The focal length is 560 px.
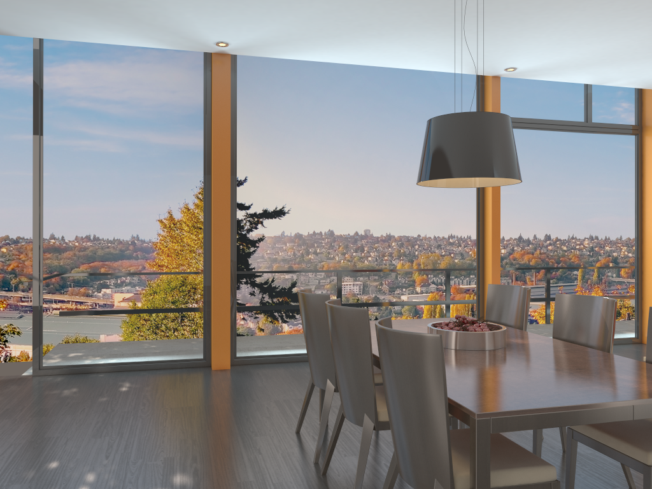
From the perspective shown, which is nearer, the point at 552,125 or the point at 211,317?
the point at 211,317

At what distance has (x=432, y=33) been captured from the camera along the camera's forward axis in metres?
5.07

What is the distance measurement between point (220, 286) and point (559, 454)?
3.42 m

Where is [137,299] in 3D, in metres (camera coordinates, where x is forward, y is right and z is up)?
(5.60, -1.87, -0.60)

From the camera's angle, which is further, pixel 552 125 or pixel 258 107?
pixel 552 125

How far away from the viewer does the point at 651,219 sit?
6.95m

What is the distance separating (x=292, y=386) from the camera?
4.98m

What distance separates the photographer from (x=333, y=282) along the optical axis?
6.11 metres

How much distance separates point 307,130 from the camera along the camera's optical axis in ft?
19.8

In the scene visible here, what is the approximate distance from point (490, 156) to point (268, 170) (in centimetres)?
340

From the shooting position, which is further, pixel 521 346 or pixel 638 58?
pixel 638 58

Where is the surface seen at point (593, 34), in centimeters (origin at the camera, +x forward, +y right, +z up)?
(510, 241, 185)

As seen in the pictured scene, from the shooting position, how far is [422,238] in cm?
637

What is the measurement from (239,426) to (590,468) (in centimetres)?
220

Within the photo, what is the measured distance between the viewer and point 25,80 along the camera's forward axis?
304 inches

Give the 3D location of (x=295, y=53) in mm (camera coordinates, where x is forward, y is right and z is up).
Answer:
(5629, -308, 1852)

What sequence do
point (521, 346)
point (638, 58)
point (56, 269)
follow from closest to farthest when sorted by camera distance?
point (521, 346), point (56, 269), point (638, 58)

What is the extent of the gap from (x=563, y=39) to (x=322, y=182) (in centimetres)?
270

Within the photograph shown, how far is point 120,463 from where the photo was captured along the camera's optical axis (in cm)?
324

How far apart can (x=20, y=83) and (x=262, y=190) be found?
14.0 ft

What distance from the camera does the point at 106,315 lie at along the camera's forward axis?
5.53 meters

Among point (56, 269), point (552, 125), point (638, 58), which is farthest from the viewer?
point (552, 125)

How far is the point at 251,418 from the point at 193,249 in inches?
86.8
